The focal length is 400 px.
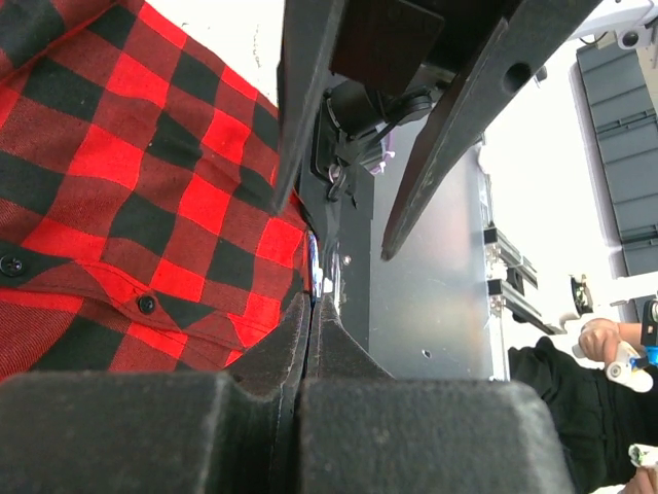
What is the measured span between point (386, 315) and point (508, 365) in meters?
0.39

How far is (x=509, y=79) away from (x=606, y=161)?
7.737ft

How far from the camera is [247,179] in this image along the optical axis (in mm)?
359

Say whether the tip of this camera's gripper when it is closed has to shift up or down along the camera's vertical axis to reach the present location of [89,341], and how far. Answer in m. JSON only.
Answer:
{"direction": "down", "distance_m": 0.035}

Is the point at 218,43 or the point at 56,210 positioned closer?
the point at 56,210

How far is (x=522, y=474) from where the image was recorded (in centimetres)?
2.9

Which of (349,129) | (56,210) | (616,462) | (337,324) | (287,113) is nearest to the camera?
(337,324)

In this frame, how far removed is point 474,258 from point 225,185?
0.55m

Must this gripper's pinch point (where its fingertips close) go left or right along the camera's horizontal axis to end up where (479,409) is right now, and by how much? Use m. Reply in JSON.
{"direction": "right", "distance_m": 0.018}

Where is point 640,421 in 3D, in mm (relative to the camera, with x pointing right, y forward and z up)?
(684, 883, -375)

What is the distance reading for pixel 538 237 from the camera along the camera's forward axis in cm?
124.4

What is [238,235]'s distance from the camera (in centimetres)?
34.2

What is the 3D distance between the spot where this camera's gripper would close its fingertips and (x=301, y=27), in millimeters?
93

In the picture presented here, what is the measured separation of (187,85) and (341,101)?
185 millimetres

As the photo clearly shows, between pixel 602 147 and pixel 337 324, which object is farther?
pixel 602 147

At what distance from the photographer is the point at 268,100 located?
1.340ft

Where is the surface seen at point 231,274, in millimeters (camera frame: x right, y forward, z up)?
(-81, 328, -18)

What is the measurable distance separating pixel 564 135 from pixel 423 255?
1993 millimetres

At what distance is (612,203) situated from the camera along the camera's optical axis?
1.96 meters

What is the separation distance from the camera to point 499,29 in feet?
0.40

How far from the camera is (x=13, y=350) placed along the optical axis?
0.21 metres

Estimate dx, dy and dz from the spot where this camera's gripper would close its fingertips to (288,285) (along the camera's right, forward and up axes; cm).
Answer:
(-3.3, 21.9, -1.2)

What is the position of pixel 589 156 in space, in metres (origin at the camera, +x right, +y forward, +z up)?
(1.356, 2.095, 0.499)

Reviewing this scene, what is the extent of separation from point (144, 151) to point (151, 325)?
0.410ft

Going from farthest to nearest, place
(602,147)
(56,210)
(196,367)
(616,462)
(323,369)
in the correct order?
1. (602,147)
2. (616,462)
3. (196,367)
4. (56,210)
5. (323,369)

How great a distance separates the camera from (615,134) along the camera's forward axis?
6.665 ft

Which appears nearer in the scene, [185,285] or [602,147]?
[185,285]
